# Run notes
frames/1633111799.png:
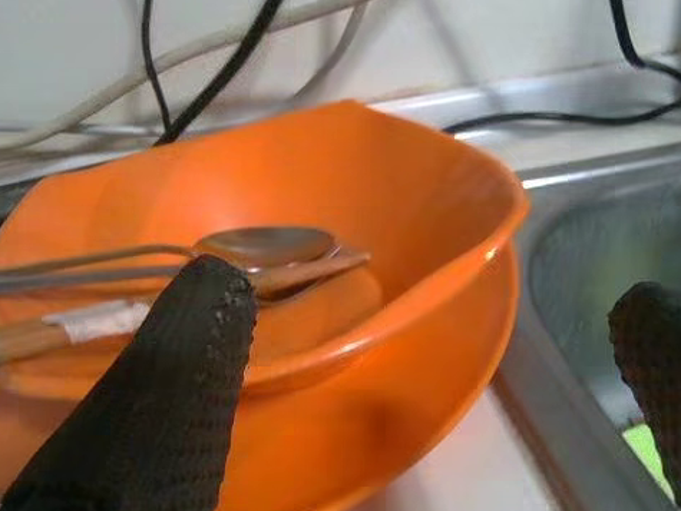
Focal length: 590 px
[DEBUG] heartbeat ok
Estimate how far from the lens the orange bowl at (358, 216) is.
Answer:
270 millimetres
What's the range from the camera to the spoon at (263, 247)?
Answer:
255 millimetres
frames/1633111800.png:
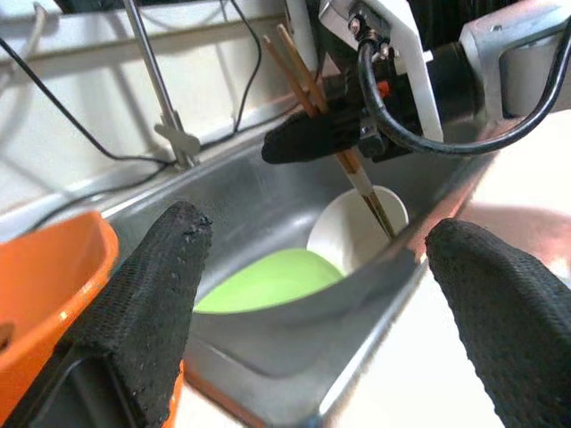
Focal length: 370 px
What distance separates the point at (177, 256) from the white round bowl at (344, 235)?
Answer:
478 millimetres
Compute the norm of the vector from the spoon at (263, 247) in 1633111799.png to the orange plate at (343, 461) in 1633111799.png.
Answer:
111 millimetres
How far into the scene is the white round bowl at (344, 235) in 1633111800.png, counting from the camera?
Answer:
544 millimetres
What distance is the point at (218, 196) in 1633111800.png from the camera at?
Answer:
559 millimetres
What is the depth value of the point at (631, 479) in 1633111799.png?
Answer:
166 millimetres
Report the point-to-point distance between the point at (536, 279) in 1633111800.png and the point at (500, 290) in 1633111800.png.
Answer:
7 millimetres
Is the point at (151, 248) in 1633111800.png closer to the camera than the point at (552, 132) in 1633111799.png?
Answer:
Yes
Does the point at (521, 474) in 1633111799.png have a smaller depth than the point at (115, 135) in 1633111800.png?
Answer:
Yes
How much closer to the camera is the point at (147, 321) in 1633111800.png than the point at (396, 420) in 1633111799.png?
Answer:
120 millimetres
